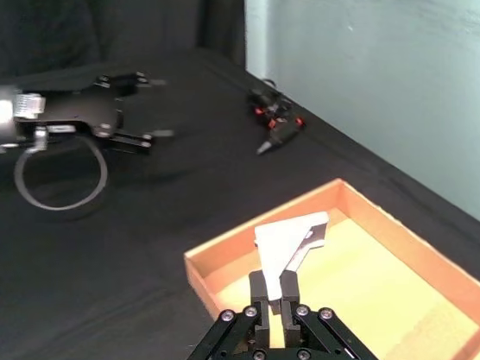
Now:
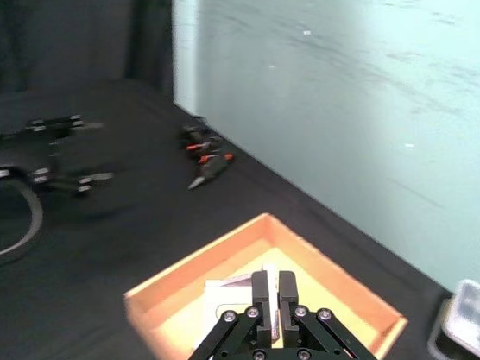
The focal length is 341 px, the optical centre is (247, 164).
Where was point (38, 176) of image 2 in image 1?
[103, 131]
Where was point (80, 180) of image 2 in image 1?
[142, 136]
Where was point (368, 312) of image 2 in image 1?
[464, 299]
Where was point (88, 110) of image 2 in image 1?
[159, 79]
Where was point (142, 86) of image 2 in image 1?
[212, 55]
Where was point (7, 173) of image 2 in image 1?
[74, 128]
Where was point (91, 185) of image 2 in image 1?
[151, 142]
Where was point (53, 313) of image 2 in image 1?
[117, 268]
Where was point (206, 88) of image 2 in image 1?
[278, 58]
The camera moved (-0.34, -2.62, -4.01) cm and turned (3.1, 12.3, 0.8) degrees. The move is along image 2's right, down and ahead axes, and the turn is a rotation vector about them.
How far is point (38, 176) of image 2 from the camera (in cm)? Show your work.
In image 1: (103, 131)
Lens distortion: small
Corrected for the turn = (103, 131) rotated by (-3.1, -12.3, -0.8) degrees = (7, 149)
Disparity in x = 7 − 38 = -31 px
Pixels from centre = 7 − 247 = -240 px
Depth = (focal length × move right − pixels from centre × move ahead) / disparity = (341 × (-0.34) − (-240) × (-4.01)) / (-31) = (-115.94 − 962.4) / (-31) = -1078.34 / (-31) = 34.8 cm
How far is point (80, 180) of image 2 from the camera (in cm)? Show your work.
In image 1: (142, 136)
Lens distortion: small
Corrected for the turn = (142, 136) rotated by (-3.1, -12.3, -0.8) degrees = (55, 155)
Disparity in x = 55 − 80 = -25 px
Pixels from centre = 55 − 247 = -192 px
Depth = (focal length × move right − pixels from centre × move ahead) / disparity = (341 × (-0.34) − (-192) × (-4.01)) / (-25) = (-115.94 − 769.92) / (-25) = -885.86 / (-25) = 35.4 cm
